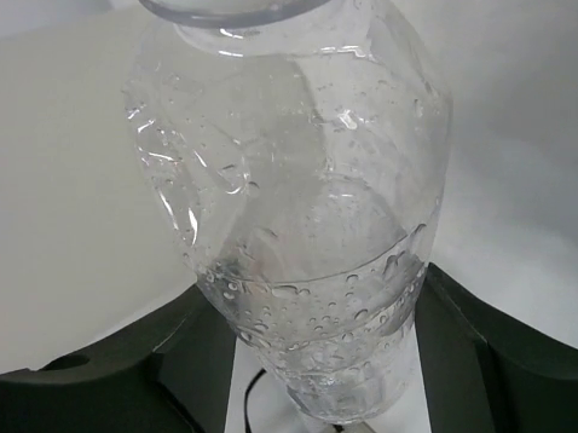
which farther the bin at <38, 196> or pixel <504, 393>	the bin at <38, 196>
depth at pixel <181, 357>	90mm
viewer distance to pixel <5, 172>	212mm
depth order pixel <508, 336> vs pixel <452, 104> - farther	pixel <452, 104>
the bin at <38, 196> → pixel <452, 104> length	178mm
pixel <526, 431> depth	61mm
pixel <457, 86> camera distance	164mm
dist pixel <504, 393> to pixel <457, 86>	123mm
